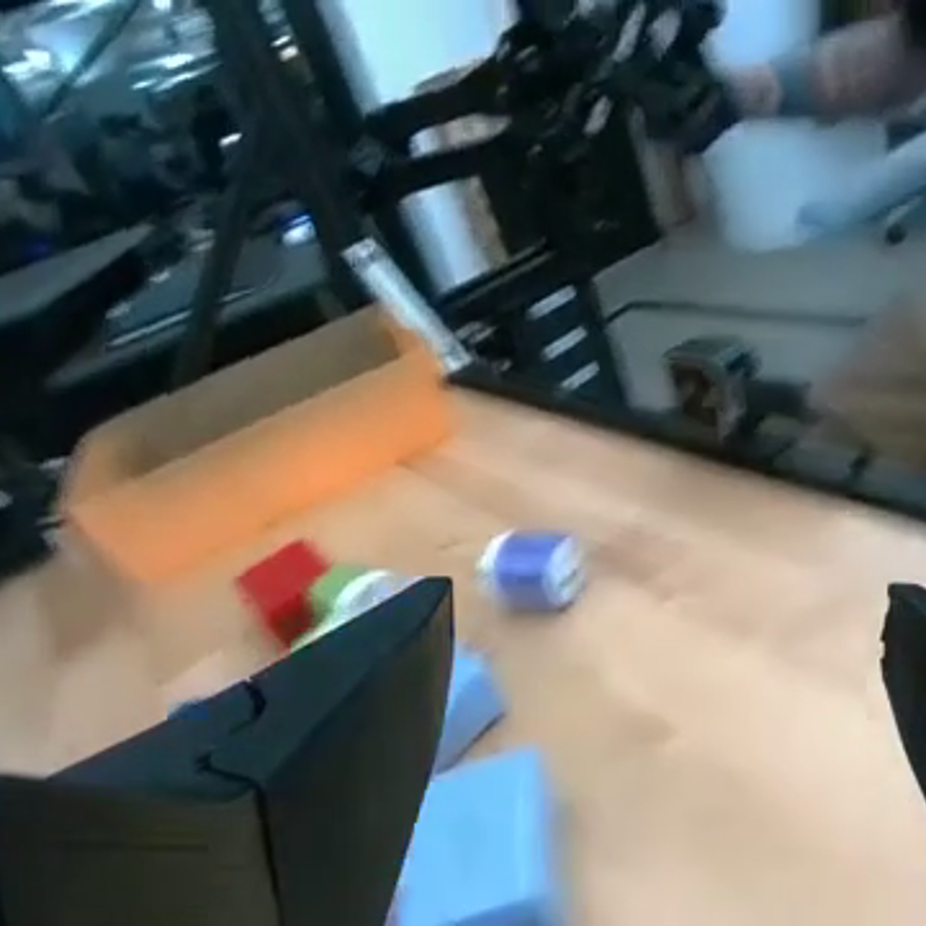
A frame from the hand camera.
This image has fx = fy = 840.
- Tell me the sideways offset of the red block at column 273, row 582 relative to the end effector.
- left by 17.0 cm
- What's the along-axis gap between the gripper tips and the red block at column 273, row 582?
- ~28.1 cm
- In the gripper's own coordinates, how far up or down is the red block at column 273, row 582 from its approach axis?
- down by 14.2 cm
